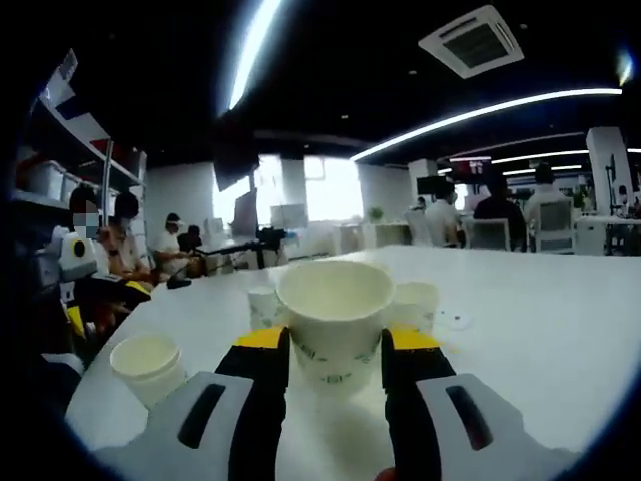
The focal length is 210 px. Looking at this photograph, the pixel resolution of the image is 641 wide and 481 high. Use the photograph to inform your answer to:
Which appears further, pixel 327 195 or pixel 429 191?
pixel 327 195

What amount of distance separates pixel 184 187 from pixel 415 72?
4.81m

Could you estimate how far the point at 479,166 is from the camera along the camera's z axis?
233.5 cm

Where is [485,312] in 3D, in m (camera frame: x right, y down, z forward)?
(0.266, 0.140, 0.283)

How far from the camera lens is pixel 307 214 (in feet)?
17.23

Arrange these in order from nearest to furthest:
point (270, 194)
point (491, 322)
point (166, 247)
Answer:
point (491, 322)
point (166, 247)
point (270, 194)

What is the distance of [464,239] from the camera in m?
1.86

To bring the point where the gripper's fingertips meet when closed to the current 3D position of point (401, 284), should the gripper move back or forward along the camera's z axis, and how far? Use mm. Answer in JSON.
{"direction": "forward", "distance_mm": 149}

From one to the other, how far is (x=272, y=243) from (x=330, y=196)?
11.379 ft

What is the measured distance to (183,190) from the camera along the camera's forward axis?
3.79 metres

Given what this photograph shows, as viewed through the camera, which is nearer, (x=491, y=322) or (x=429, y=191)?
(x=491, y=322)

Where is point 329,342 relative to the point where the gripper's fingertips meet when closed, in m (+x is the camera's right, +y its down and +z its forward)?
(-0.014, 0.001, -0.028)

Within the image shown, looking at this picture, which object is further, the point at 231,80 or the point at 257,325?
the point at 231,80

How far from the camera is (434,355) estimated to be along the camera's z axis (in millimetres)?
76

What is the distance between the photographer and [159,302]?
16.83 inches

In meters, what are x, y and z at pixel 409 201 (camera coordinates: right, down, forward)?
(2.504, -1.010, 6.684)

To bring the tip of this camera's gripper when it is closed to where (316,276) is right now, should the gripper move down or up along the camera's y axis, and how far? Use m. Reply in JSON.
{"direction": "up", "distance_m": 0.024}

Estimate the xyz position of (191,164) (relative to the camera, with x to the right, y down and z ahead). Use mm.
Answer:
(-3213, -1534, 3868)

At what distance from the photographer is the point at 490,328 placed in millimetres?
233

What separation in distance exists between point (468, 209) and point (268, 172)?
14.143ft

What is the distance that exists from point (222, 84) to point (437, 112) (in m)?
3.46

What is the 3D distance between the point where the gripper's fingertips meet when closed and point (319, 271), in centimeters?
4.3

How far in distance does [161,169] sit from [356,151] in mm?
5049

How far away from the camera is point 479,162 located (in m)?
2.32

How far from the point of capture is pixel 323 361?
0.11 metres

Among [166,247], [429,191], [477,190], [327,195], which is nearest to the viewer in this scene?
[166,247]

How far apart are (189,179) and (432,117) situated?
5193 millimetres
